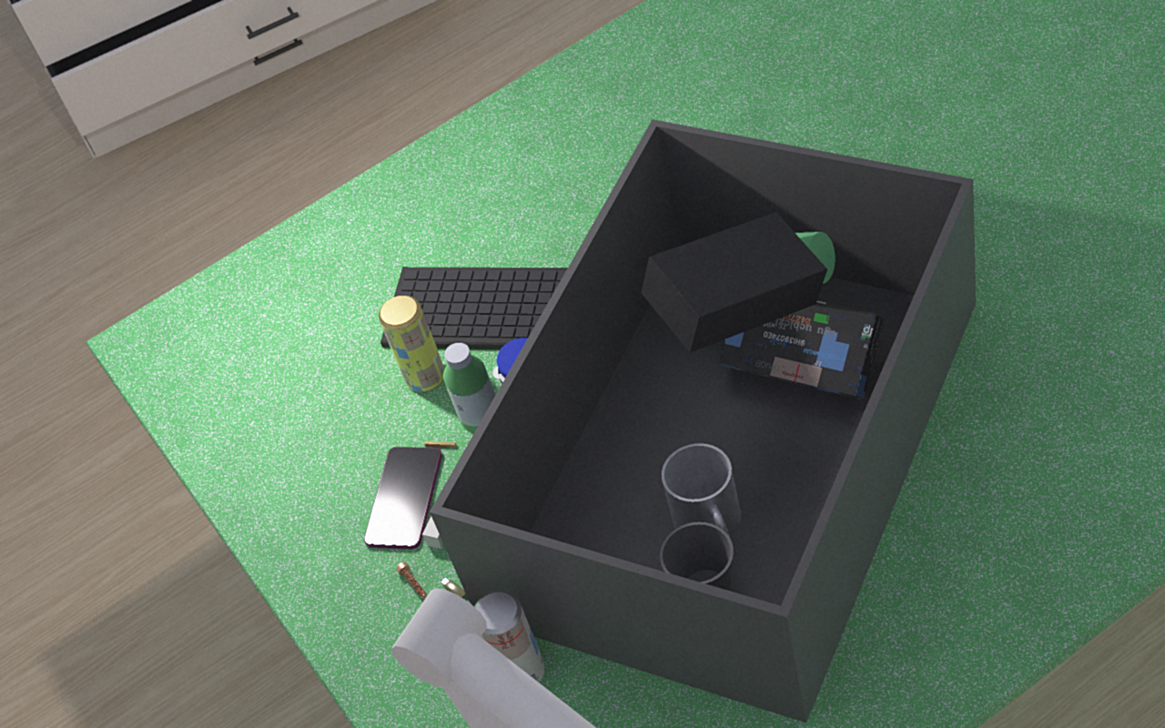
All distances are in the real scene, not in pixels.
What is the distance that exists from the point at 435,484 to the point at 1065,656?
0.761 metres

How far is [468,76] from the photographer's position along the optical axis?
3.843 meters

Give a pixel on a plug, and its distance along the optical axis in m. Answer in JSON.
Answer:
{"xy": [453, 588], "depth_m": 2.095}

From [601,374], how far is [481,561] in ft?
1.191

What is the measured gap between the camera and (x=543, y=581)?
75.53 inches

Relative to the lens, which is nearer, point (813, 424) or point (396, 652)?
point (396, 652)

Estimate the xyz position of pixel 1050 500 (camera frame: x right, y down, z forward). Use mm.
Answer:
(524, 153, 2031)

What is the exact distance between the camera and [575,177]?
2484 mm

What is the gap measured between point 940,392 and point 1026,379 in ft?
0.330

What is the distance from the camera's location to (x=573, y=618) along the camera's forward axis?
1958 mm

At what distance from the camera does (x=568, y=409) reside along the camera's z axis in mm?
2152

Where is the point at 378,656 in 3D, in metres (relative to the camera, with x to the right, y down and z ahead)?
(-0.233, 0.333, 2.064)

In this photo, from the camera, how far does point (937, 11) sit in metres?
2.559

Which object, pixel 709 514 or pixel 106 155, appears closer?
pixel 709 514

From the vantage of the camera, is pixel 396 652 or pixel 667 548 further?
pixel 667 548

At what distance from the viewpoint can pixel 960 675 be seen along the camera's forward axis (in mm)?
1918

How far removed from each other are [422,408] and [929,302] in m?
0.660

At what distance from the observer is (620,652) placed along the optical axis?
6.489 ft
